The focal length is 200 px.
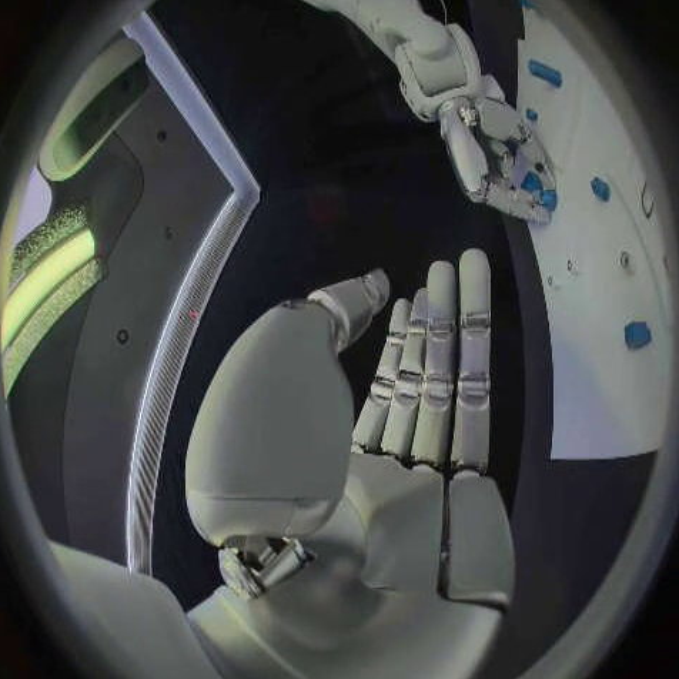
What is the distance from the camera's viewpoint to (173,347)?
1096 millimetres

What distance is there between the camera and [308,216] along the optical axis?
1.13 meters

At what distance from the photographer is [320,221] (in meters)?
1.05

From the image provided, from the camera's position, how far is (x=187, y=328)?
46.66 inches

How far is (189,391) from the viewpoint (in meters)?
1.07

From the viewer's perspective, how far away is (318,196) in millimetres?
1148

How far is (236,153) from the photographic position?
1.46m

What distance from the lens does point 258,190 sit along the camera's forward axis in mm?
1749
